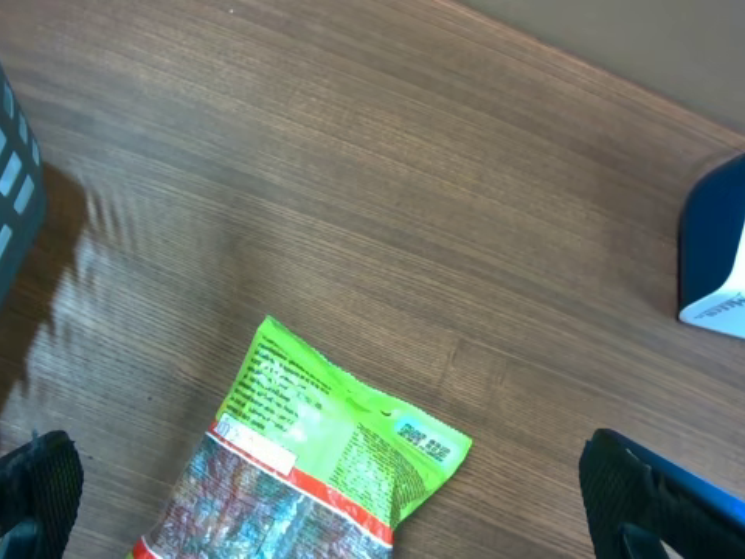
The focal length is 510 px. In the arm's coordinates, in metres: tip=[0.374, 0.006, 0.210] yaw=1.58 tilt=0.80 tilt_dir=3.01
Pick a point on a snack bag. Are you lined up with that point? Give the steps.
Snack bag: pixel (323, 458)
Going straight down, the gripper lands at: (279, 456)
Error right in the image ~ 0.023 m
Error up in the image ~ 0.000 m
Image right, in the arm's axes = (cos(yaw), sin(yaw)) = (cos(1.58), sin(1.58)) = (-0.009, 1.000)
Image up, in the arm's axes = (-sin(yaw), cos(yaw)) = (-1.000, -0.009)
Move = error right * image right + error up * image up = 0.023 * (-0.009, 1.000) + 0.000 * (-1.000, -0.009) = (0.000, 0.023) m
New position = tip + move = (0.374, 0.006) + (0.000, 0.023) = (0.374, 0.029) m
Distance to move = sqrt(0.000**2 + 0.023**2) = 0.023 m
Lined up (within 0.02 m)? 0.023 >= 0.02, so no
